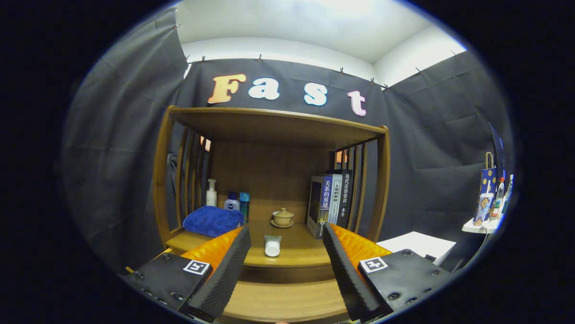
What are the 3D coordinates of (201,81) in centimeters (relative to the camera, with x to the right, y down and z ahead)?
(-84.8, -92.2, 118.9)

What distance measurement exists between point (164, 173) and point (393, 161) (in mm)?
1715

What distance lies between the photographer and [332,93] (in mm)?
1383

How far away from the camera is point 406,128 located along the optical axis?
1251 millimetres

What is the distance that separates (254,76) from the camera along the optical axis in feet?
4.201

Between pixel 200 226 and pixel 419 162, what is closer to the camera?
pixel 200 226

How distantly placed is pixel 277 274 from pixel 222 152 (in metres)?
0.559

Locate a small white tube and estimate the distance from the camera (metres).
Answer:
(272, 245), 0.348 metres

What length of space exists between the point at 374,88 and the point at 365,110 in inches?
18.52

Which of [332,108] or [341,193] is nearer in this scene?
[341,193]

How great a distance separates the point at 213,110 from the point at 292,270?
495mm

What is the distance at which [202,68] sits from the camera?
3.953 feet

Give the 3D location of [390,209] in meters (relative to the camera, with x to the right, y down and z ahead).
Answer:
(1.004, 0.521, 1.217)

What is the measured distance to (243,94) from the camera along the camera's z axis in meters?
1.233

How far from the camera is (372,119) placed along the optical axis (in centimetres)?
141.9

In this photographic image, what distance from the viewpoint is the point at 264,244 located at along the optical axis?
40.8cm

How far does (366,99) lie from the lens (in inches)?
57.12

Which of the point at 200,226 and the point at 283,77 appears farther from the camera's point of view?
the point at 283,77
